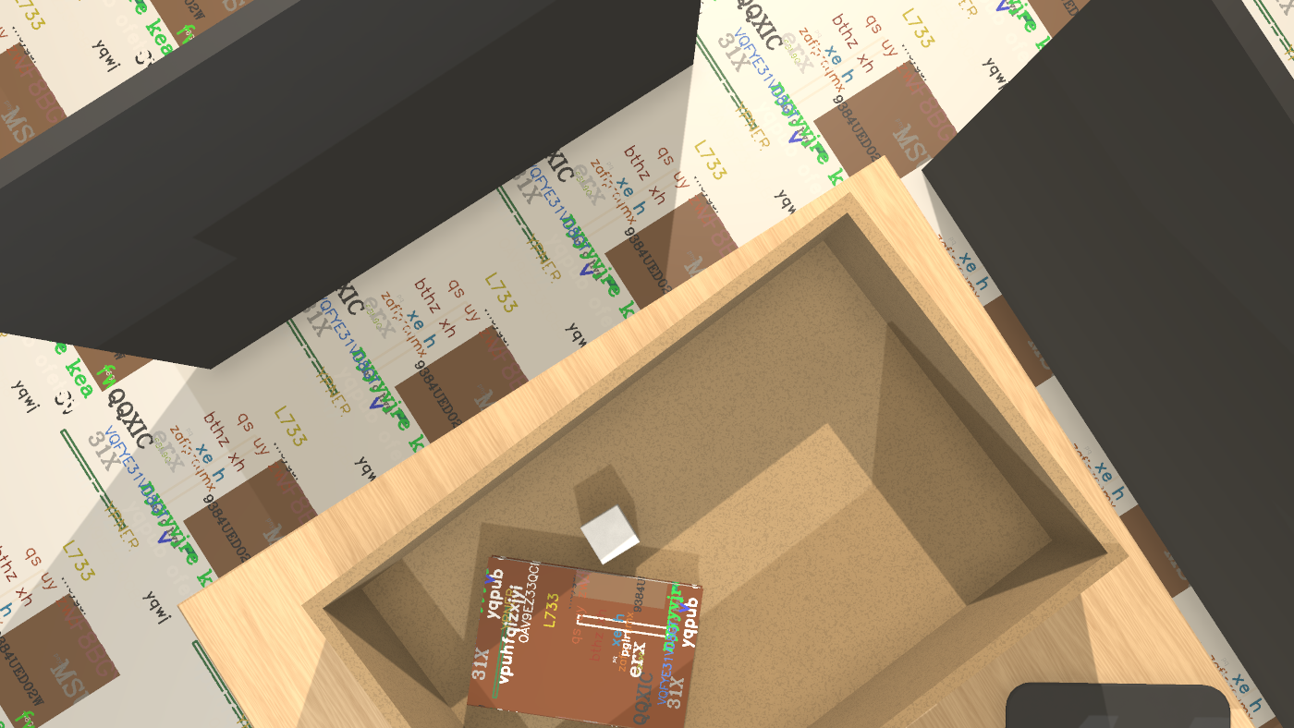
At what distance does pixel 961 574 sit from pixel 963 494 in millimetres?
78

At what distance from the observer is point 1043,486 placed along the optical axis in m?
1.635

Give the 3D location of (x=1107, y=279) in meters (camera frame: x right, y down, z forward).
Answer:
(0.549, -0.101, 2.161)

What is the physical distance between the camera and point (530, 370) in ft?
8.881

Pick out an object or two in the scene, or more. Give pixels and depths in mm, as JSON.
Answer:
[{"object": "book", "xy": [584, 645], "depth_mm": 1754}]

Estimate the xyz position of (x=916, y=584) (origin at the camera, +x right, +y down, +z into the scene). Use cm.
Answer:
(26.6, 21.8, 179.2)

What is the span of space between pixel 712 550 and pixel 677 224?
1.005m

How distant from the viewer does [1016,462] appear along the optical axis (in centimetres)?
167.9

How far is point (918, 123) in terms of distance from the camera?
272.4 centimetres

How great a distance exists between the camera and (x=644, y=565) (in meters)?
1.792

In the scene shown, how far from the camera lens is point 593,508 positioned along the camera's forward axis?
179.5cm

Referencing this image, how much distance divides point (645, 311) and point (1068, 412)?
110.4 centimetres

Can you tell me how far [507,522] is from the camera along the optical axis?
1.794 metres

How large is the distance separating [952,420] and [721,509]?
0.246 m

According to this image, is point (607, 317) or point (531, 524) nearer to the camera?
point (531, 524)

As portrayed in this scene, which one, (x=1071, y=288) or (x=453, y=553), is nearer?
(x=453, y=553)

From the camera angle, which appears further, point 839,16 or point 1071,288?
point 839,16

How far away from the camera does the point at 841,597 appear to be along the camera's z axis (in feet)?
5.876
